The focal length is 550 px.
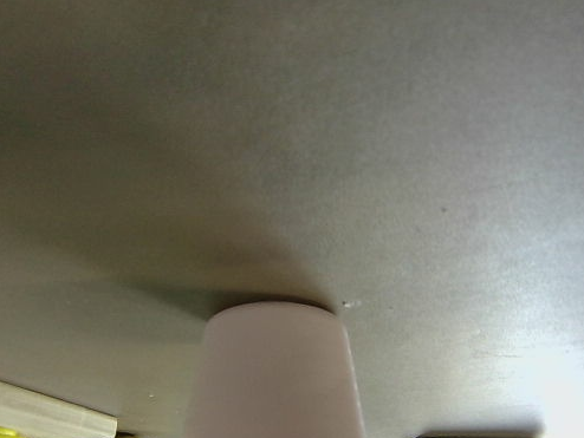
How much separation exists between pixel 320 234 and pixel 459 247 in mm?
42

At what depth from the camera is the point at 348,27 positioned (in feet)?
0.303

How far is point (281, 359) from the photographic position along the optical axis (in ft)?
0.608

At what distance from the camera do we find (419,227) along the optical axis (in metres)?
0.152

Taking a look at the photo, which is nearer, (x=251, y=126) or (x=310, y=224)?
(x=251, y=126)

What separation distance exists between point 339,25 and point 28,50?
0.180 feet

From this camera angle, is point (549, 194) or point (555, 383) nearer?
point (549, 194)

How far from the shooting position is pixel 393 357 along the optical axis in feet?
0.887

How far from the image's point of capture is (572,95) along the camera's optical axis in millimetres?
106

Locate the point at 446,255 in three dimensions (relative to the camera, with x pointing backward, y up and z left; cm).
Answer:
(-16.8, -1.1, -4.7)

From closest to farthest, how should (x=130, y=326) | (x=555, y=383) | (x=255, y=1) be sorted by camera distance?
(x=255, y=1) → (x=130, y=326) → (x=555, y=383)

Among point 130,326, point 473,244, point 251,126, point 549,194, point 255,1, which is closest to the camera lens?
point 255,1

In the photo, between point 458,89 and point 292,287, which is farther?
point 292,287

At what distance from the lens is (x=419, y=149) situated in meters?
0.122

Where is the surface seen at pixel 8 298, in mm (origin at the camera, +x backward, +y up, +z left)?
(-207, -30, 109)

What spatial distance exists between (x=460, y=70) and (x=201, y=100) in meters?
0.049

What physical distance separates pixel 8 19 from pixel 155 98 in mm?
28

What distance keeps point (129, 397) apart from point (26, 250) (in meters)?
0.233

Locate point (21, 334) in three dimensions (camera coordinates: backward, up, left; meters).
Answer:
(-0.248, -0.054, 0.125)

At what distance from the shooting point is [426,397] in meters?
0.352

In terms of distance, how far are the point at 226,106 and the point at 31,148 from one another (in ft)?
0.158

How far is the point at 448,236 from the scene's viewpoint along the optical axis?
157 mm

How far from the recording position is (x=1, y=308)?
21.8cm
